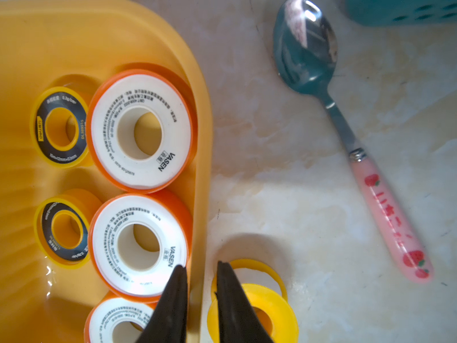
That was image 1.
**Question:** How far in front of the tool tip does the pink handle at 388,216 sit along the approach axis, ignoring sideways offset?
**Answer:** About 31 millimeters

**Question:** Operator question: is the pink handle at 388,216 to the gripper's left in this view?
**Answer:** No

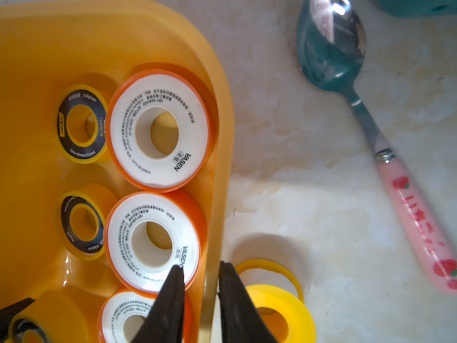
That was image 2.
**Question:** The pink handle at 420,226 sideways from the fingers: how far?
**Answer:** 124 millimeters right

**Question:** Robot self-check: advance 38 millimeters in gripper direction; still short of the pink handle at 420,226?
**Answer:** No

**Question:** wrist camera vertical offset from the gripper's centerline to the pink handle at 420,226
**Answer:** 10 millimeters up

